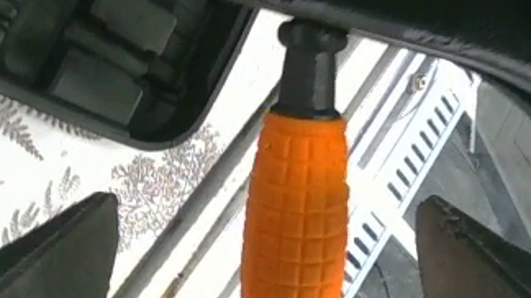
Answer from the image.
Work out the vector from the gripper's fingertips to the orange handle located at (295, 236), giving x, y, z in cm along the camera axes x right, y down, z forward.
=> (0.8, 0.8, 0.0)
